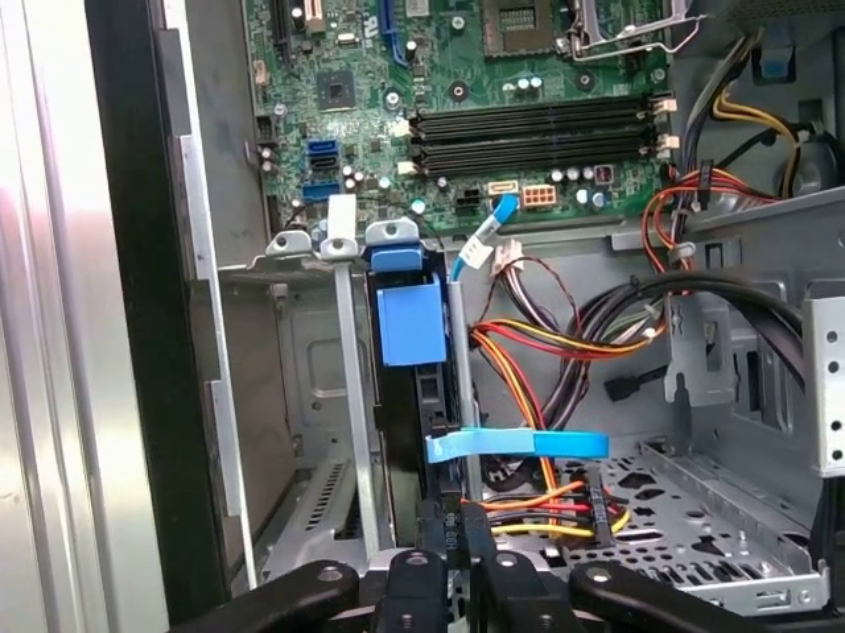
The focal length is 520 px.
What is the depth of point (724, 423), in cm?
28.8
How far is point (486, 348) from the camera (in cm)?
27.4
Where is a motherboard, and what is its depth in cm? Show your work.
Position in the image: (429, 108)
Edge pixels: (256, 117), (659, 117)
Span in pixels = 659 - 256 = 403 px
Real span ~ 23.2 cm
Depth = focal length * real span / span in pixels = 520 * 23.2 / 403 = 29.9 cm
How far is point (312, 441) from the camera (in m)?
0.331
